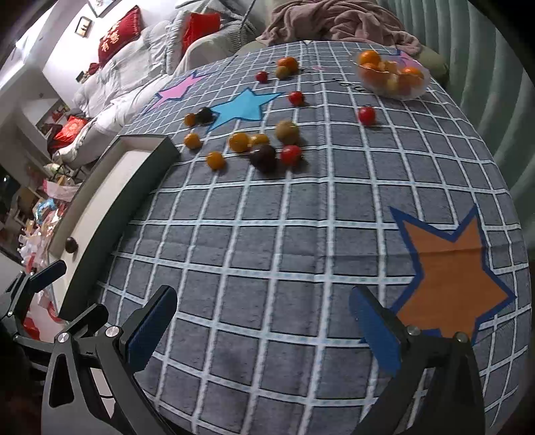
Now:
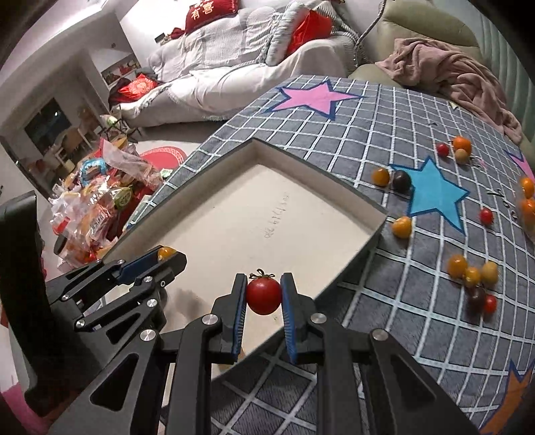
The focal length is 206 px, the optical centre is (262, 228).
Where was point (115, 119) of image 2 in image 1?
[58, 165]
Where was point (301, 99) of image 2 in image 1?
[168, 95]
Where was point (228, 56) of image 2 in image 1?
[140, 76]
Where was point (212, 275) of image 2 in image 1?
[96, 222]
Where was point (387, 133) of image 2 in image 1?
[218, 89]
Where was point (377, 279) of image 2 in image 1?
[169, 180]
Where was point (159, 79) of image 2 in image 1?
[88, 115]
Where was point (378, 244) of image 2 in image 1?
[177, 160]
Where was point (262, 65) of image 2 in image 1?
[165, 76]
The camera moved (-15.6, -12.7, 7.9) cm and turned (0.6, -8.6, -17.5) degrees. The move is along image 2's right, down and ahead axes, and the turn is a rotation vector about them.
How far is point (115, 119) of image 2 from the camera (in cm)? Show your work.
In image 1: (58, 165)
Lens distortion: too large to triangulate
Depth ≈ 168.6 cm
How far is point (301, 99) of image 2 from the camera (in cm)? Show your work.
In image 1: (168, 95)
Lens distortion: too large to triangulate
Depth ≈ 38.5 cm
